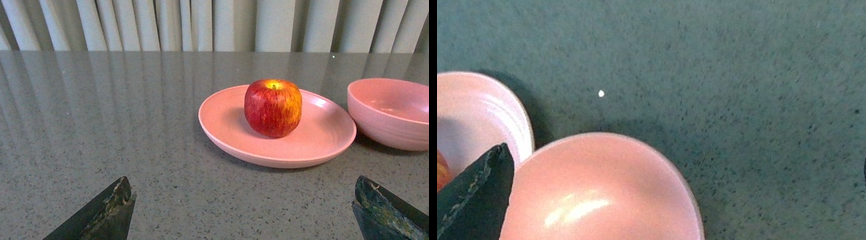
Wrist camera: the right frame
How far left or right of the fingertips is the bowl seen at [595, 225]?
Left by 1.5 in
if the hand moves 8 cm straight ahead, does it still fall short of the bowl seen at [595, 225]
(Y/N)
Y
